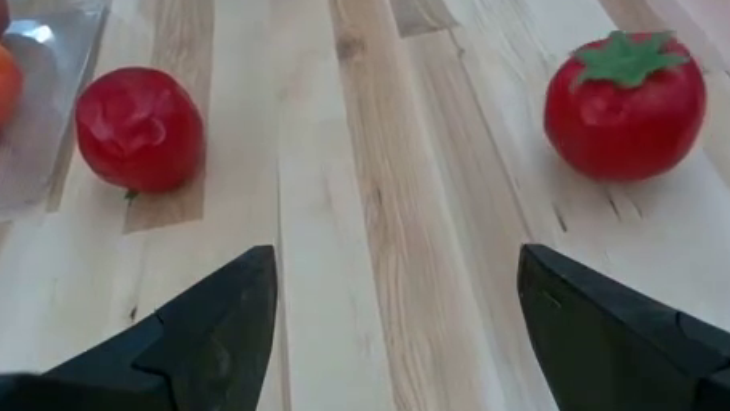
How much is the width of the red fruit seen at (626, 92)?
A. 0.227 m B. 0.066 m C. 0.422 m D. 0.122 m
B
Find the distance between the red fruit seen at (626, 92) and the camera.
A. 0.385 m B. 0.222 m
B
